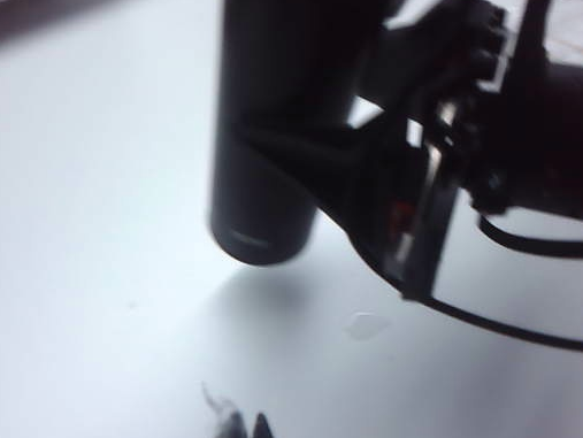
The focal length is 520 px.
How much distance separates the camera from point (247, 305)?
0.33 m

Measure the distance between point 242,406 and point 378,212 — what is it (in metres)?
0.14

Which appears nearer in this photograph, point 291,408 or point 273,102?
point 273,102

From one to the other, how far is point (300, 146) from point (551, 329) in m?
0.22

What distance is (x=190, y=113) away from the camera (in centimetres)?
45.7

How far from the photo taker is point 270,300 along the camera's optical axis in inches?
12.99

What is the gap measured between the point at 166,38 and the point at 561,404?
471 millimetres

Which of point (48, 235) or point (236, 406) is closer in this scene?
point (236, 406)

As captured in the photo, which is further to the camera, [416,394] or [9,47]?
[9,47]

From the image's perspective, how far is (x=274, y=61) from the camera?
20.2 cm

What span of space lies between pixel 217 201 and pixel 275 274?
9.0cm

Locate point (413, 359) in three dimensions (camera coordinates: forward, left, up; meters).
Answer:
(0.309, -0.072, -0.083)

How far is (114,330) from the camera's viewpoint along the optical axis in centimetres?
30.8

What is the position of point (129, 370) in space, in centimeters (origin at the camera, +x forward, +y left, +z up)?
(29.2, 9.0, -8.5)

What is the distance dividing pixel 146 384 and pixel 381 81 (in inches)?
7.94

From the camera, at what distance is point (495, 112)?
0.642 ft

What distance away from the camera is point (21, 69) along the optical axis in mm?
481

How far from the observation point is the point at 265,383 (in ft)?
0.96

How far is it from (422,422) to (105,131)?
0.32m

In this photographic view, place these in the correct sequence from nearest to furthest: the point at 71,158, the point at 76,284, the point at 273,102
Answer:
the point at 273,102 → the point at 76,284 → the point at 71,158

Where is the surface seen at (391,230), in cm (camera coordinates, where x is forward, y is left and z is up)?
(20.0, -3.8, -0.4)

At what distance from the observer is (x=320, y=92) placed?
21.3 cm

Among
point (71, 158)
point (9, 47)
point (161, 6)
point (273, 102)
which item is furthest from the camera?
point (161, 6)
